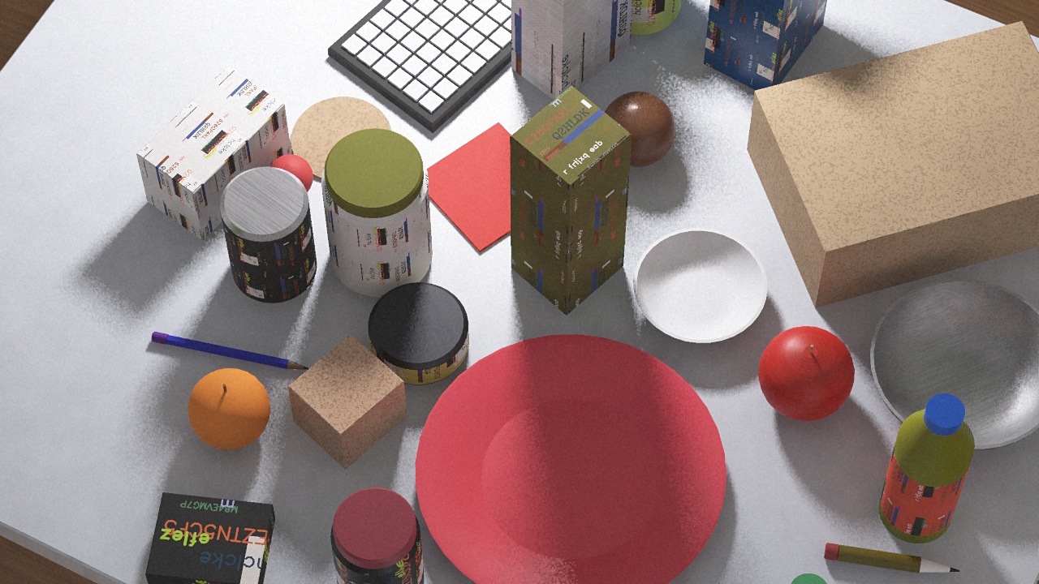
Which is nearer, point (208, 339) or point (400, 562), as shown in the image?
point (400, 562)

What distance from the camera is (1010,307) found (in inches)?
85.97

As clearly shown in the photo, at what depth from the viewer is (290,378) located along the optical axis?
218.5 centimetres

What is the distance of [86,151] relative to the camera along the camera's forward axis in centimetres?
230.3

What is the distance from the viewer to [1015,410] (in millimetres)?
2159

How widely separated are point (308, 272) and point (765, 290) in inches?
15.38

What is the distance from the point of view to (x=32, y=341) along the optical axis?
2.203m

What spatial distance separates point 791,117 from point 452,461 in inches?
16.43

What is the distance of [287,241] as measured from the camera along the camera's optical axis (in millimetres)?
2141

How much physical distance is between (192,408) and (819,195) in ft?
1.813

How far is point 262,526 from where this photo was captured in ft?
6.835

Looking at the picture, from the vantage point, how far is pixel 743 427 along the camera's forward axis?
2.160m

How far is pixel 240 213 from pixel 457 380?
0.228 meters

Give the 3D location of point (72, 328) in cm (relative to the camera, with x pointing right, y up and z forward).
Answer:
(-38.4, -3.1, 221.0)

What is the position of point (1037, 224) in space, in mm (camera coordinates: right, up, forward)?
(446, 58, 2213)

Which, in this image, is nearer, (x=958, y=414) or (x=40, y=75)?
(x=958, y=414)

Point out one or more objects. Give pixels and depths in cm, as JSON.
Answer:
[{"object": "jar", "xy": [377, 539], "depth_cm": 198.5}]

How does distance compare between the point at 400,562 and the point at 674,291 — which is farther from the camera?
the point at 674,291
